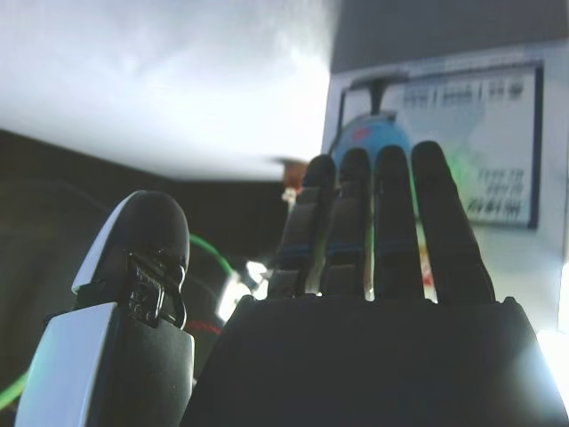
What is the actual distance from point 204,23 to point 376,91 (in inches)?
4.98

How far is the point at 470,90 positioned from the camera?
0.17m

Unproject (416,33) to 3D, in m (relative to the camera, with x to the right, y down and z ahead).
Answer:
(0.069, -0.112, 0.171)

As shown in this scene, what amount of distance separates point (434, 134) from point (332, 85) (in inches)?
3.54

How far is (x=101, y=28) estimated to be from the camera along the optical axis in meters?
0.22

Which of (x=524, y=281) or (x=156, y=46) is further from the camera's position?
(x=156, y=46)

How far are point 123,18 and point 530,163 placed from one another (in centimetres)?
28.0

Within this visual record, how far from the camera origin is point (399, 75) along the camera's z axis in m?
0.20

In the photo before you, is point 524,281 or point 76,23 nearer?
point 524,281

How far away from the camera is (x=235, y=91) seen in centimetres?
28.3

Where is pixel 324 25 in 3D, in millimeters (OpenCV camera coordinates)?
(14, -122, 178)

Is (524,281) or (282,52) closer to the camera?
(524,281)

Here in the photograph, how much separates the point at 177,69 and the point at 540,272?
0.31 meters

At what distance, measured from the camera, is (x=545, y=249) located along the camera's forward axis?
0.14 meters

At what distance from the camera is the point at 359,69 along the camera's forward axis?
21.4cm

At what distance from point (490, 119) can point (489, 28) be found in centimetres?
4.9

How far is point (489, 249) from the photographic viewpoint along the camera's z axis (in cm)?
15.7

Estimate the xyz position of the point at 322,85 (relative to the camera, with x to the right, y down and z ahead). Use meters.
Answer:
(0.018, -0.116, 0.246)

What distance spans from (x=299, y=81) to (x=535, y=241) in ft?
0.67

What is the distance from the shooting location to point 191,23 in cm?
19.7

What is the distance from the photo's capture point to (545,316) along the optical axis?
14.0 cm
